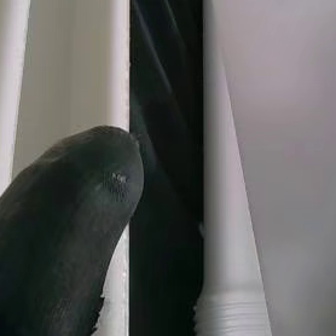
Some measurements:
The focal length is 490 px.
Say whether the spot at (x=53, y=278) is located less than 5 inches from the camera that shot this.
yes

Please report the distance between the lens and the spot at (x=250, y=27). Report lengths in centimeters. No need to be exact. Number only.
9

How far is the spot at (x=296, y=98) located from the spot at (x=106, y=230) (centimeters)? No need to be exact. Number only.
4

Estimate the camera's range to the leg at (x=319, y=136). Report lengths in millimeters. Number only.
87

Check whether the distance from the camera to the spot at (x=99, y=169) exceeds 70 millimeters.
yes

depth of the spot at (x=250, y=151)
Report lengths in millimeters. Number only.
90

